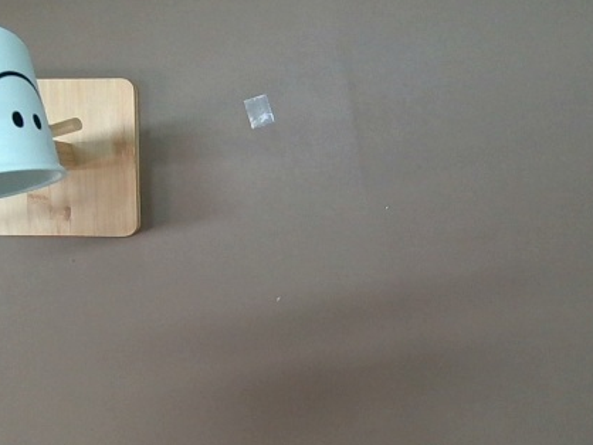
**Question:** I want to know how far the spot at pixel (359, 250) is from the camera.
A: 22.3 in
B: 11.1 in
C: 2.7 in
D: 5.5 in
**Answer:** A

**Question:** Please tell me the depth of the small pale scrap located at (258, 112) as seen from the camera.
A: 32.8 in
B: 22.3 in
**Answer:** B

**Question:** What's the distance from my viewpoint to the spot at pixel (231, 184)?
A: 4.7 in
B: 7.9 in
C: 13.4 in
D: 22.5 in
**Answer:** D

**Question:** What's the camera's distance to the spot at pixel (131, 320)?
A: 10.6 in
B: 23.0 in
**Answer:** B

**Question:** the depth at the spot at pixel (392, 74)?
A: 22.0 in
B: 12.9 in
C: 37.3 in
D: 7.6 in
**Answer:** A

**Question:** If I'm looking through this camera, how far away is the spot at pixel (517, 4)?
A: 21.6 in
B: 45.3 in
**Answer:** A

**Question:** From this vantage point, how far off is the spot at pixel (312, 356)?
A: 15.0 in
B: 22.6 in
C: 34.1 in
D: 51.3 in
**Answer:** B

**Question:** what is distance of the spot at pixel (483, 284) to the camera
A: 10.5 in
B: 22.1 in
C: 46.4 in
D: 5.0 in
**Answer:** B

